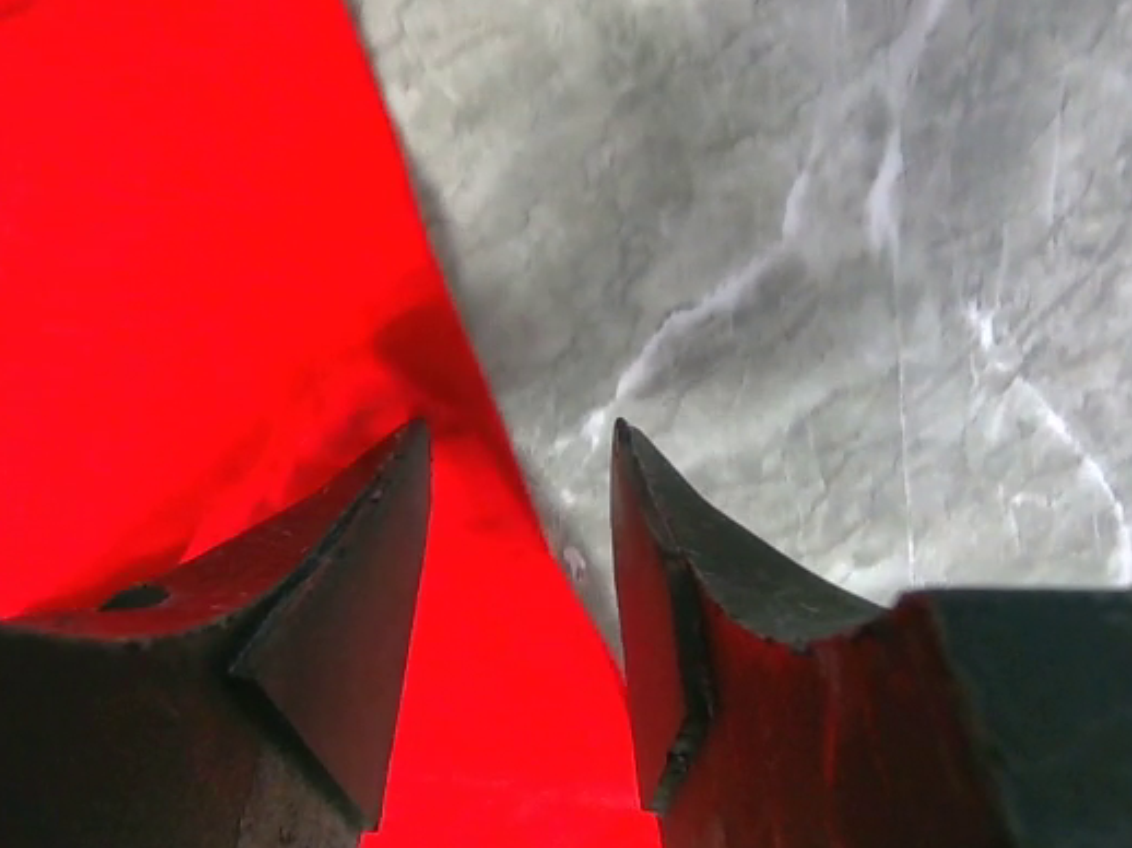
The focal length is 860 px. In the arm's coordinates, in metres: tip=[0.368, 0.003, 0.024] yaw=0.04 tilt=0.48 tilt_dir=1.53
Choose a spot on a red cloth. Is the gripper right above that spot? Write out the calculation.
Red cloth: pixel (140, 291)
Where the gripper would land: (517, 412)
Gap right in the picture ≈ -0.064 m
Gap up in the picture ≈ 0.026 m
Picture right, in the arm's axes = (cos(yaw), sin(yaw)) = (cos(0.04), sin(0.04)) = (0.999, 0.040)
Picture up, in the arm's axes = (-sin(yaw), cos(yaw)) = (-0.040, 0.999)
Move = gap right × picture right + gap up × picture up = -0.064 × (0.999, 0.040) + 0.026 × (-0.040, 0.999) = (-0.065, 0.023) m
Target = tip + move = (0.368, 0.003) + (-0.065, 0.023) = (0.303, 0.026) m
Distance to move = √((-0.065)² + 0.023²) = 0.069 m
Lined up (within 0.02 m)? 0.069 ≥ 0.02, so no
